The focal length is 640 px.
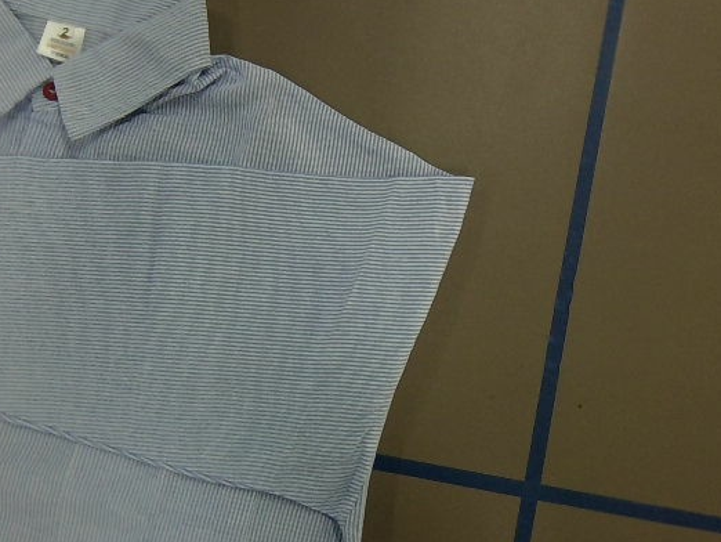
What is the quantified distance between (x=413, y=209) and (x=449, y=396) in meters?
0.12

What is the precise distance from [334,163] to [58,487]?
0.853 ft

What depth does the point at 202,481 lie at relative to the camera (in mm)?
383

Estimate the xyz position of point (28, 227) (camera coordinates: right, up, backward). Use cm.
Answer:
(-20.7, 2.7, -39.3)

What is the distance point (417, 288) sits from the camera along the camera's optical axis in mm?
394

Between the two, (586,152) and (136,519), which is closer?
(136,519)

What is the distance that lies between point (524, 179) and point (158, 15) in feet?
0.83

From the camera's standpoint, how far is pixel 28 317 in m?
0.39

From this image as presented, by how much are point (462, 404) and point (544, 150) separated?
0.17 meters

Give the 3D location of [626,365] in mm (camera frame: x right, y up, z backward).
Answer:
(167, -59, -405)

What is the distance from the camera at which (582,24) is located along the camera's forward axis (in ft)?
1.38

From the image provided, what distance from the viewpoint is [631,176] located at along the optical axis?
0.41 metres

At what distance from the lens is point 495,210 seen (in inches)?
16.14

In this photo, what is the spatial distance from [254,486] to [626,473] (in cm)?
23.0

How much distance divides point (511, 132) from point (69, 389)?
0.32 meters

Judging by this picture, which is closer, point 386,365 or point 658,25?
point 386,365

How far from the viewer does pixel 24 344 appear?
0.39 m

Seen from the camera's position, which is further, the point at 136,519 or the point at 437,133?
the point at 437,133

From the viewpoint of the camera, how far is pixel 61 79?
395mm

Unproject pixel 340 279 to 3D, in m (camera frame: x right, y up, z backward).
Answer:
(-0.013, -0.006, -0.399)

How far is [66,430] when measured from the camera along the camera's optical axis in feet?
1.25
